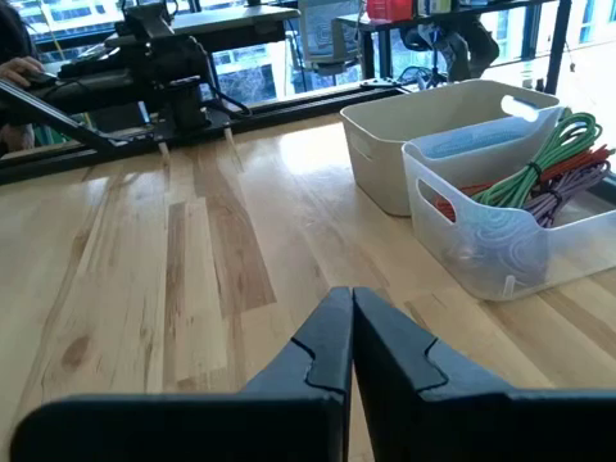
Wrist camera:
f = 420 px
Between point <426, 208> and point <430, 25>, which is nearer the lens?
Point <426, 208>.
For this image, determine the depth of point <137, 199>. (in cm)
53.7 centimeters.
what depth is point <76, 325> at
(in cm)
34.0 centimeters.
